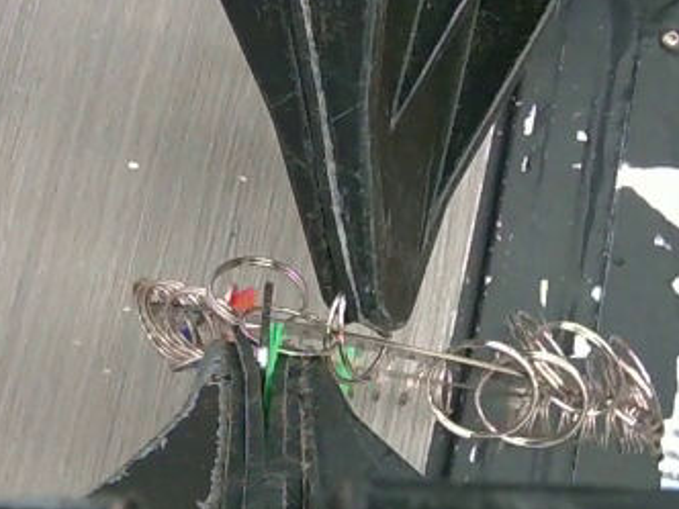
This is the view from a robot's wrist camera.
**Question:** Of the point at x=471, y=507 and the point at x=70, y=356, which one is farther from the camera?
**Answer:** the point at x=70, y=356

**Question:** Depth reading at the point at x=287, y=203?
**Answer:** 439mm

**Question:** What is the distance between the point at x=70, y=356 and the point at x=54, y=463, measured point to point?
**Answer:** 56mm

